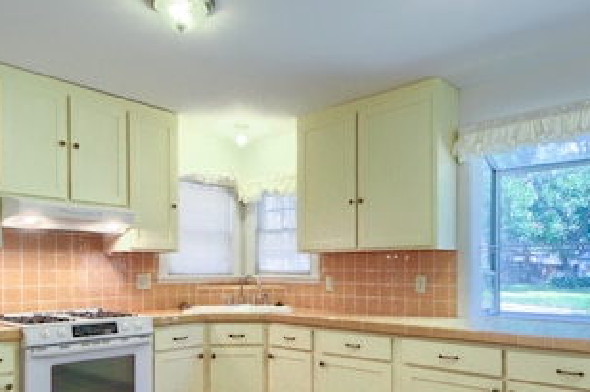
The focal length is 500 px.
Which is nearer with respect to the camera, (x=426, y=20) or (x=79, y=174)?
(x=426, y=20)

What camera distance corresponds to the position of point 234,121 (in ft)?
13.0

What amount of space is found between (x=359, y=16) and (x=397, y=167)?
1035mm

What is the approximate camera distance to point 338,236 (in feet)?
11.2

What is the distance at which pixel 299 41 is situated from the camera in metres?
2.69

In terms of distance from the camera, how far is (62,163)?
3.09 m

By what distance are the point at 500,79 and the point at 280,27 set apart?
1.43m

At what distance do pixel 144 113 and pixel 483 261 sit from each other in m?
2.47

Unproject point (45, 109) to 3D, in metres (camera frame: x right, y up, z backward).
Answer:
(-1.49, 0.49, -3.07)

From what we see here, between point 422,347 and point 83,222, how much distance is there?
2153mm

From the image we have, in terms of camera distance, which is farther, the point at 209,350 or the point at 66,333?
the point at 209,350

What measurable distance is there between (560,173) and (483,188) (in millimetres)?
427

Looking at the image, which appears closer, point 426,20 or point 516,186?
point 426,20

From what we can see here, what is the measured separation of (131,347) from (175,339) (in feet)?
1.20

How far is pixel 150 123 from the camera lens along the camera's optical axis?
11.7 feet

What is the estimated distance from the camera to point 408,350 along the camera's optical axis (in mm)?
2697

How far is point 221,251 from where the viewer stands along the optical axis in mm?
4347

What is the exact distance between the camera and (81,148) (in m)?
3.20

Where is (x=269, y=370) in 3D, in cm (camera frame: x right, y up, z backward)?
(-19, -124, -338)

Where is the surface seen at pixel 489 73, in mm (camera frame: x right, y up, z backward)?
(1147, 697, -3085)

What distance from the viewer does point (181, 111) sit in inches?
147
